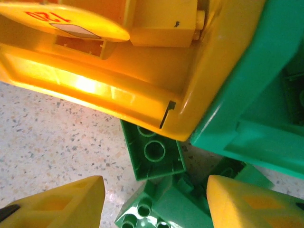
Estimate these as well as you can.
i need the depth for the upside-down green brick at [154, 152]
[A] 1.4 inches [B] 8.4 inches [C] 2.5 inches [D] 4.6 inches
D
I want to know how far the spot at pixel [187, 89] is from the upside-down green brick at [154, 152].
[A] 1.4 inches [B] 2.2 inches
B
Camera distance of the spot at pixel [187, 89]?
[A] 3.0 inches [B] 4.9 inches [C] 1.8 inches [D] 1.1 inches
A
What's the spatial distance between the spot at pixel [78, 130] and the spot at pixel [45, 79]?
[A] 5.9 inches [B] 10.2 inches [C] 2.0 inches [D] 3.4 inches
C
